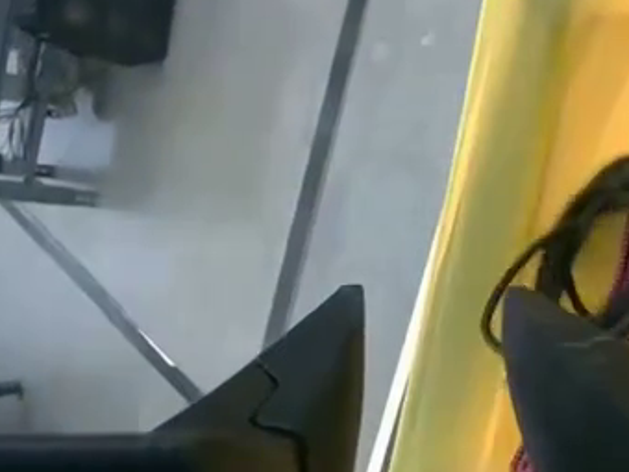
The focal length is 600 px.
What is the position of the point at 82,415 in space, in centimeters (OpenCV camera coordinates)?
(-90.7, 70.4, 252.5)

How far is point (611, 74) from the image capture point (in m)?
0.275

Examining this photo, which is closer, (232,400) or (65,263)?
(232,400)

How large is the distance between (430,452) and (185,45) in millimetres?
2238

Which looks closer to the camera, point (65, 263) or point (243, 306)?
point (243, 306)

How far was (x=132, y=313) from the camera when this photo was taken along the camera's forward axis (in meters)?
2.375

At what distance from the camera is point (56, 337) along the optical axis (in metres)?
2.798

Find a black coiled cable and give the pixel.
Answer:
(626, 247)

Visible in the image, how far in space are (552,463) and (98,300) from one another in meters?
2.644

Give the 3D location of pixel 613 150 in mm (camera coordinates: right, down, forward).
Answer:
(143, -41, 271)

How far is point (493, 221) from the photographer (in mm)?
277

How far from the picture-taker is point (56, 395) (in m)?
2.734

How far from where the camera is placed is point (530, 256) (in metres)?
0.280

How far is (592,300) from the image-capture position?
0.272 m

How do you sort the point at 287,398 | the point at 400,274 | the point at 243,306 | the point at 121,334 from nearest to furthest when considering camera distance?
the point at 287,398
the point at 400,274
the point at 243,306
the point at 121,334

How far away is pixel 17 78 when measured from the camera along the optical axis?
2411 millimetres

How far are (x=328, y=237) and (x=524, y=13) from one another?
1.361 metres

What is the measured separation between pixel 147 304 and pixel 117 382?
0.319 meters
